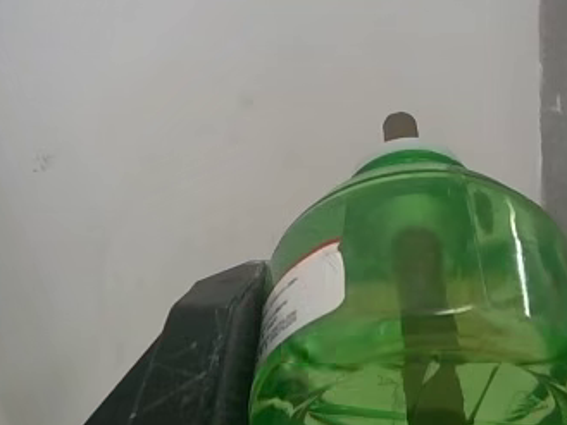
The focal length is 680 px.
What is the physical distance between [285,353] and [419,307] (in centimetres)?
1.5

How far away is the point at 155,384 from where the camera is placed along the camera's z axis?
0.224 feet

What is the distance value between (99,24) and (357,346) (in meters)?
0.163

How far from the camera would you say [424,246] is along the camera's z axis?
2.93 inches

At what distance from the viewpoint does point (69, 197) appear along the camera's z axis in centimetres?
19.8

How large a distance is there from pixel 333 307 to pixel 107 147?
0.495 ft

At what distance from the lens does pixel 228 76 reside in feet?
0.832

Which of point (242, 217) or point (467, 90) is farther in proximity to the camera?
point (467, 90)

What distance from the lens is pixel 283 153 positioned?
284 millimetres

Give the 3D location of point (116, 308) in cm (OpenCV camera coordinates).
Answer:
(-5.0, 2.9, 21.3)

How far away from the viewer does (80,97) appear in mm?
200

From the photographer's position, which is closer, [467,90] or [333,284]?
[333,284]

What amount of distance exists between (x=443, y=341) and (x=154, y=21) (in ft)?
0.593

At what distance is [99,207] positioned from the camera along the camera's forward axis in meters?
0.207

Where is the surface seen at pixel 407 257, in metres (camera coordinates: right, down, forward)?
(0.014, 0.005, 0.074)

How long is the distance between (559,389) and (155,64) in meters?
0.182

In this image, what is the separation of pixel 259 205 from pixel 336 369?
0.663 ft

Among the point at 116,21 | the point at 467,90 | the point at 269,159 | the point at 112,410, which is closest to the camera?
the point at 112,410

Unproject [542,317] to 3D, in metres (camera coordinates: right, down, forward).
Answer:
(0.027, 0.011, 0.068)

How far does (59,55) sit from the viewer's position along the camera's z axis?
0.636 feet

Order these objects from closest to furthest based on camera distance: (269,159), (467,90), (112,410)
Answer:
(112,410), (269,159), (467,90)

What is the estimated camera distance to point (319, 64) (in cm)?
30.5

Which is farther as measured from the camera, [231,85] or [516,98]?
[516,98]
